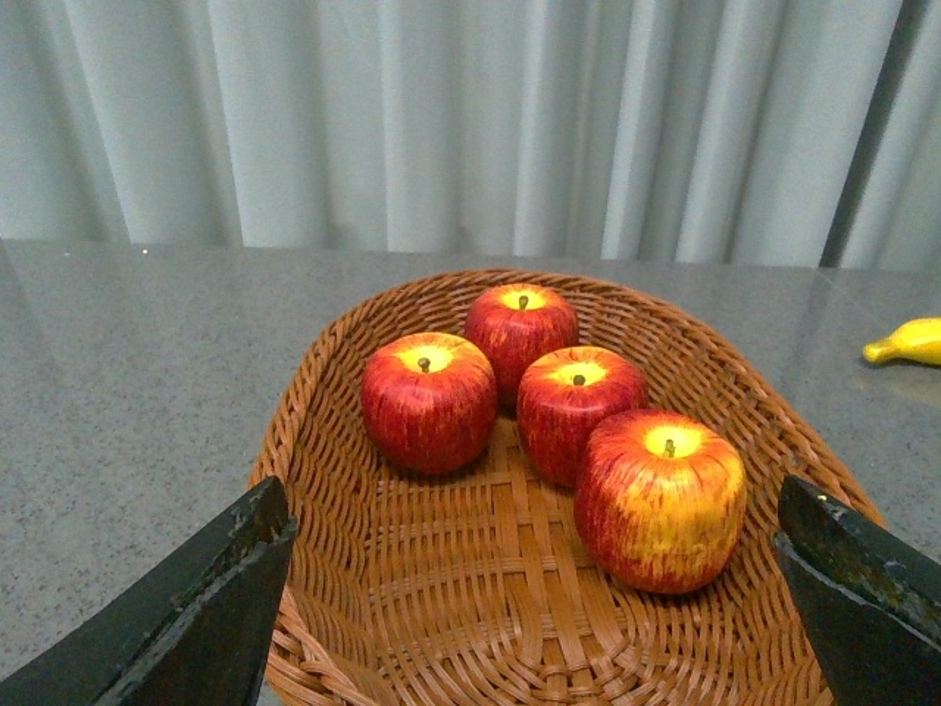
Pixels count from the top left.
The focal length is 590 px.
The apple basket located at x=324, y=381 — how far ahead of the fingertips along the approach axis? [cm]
17.8
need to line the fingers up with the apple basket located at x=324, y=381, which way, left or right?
left
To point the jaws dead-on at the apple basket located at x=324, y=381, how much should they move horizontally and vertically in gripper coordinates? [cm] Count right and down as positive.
(-8.3, 9.0)
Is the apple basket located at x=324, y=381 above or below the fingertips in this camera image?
above
